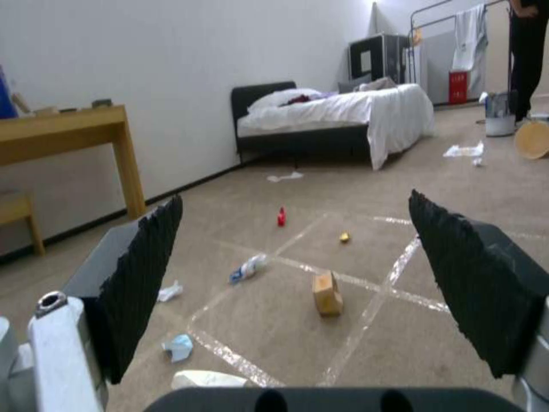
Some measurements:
Q: Is the distance from the camera to the point at <196, 298> greater than the distance to the point at <323, 191>?
A: no
Q: Is the distance from the camera to the point at <60, 131> greater than the distance to the point at <119, 74>?
A: no
Q: Is the distance from the camera to the point at <365, 56> greater than the distance to the point at <54, 225>?
A: yes
Q: Tell me the distance between the camera and the point at <54, 104>. Roughly is fine. Answer in a sentence.
A: The depth is 2.4 meters.
Q: I'm wondering how far the point at <60, 131> is from the point at <54, 104>. Roughly is fine. Tell me briefly.
A: approx 0.4 meters
Q: how far away is the point at <54, 225> from the point at <323, 191>
Roughly is fine. Tell me briefly.
A: Straight line: 2.3 meters.
Q: how far is it the point at <196, 298> to the point at <365, 56>
Roughly is fine. Tell me briefly.
A: Around 5.6 meters.
